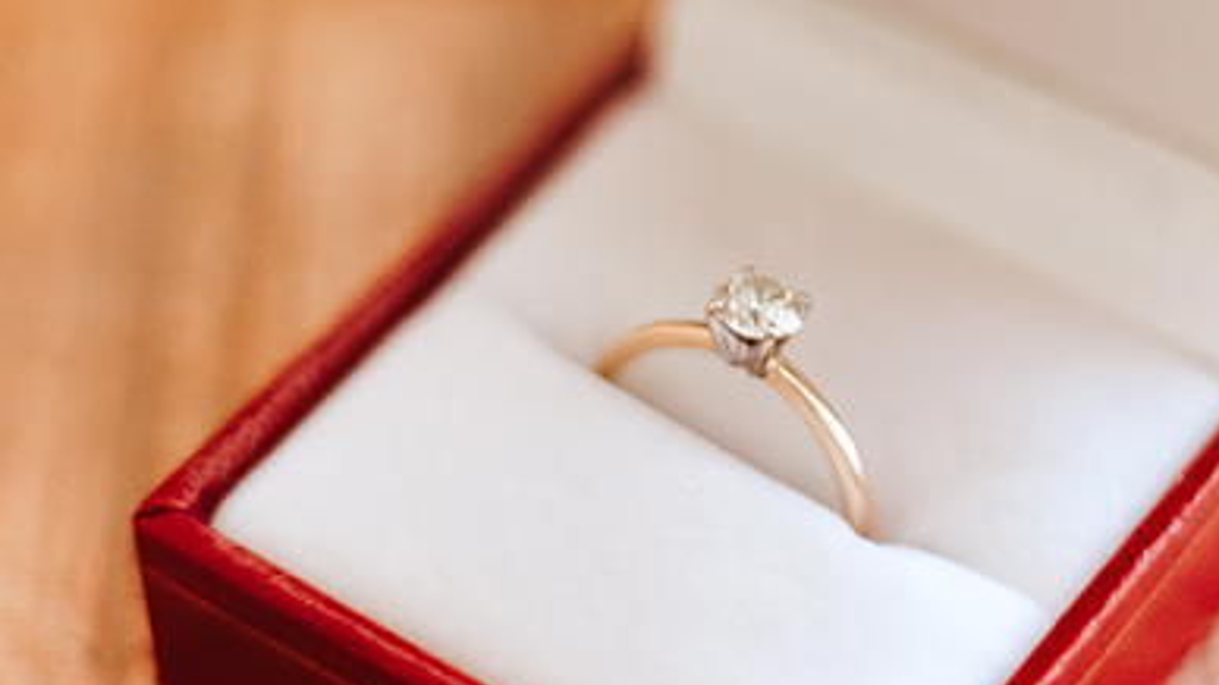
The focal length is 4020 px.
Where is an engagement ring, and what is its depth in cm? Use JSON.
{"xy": [761, 353], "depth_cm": 22.3}
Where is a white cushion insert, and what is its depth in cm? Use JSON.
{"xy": [629, 579], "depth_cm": 21.8}
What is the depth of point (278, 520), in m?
0.220
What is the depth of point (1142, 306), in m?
0.236
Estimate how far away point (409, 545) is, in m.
0.220
